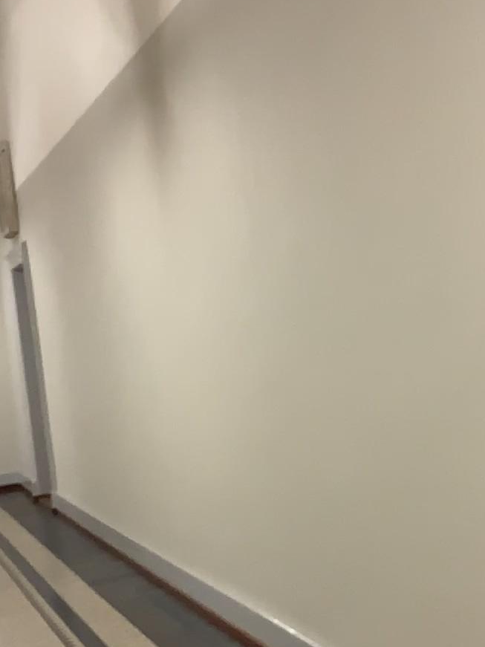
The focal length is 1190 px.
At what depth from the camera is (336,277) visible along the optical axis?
4.16 metres

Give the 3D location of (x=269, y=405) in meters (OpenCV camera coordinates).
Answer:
(0.11, 0.34, 4.95)

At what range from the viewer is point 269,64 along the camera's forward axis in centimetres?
458

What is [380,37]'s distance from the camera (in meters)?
3.63

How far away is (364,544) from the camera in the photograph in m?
4.15

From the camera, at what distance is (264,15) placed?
15.0 ft

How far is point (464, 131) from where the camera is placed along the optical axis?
10.5ft

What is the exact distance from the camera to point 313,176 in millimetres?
4255

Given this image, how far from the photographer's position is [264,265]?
192 inches

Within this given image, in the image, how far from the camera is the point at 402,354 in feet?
12.1
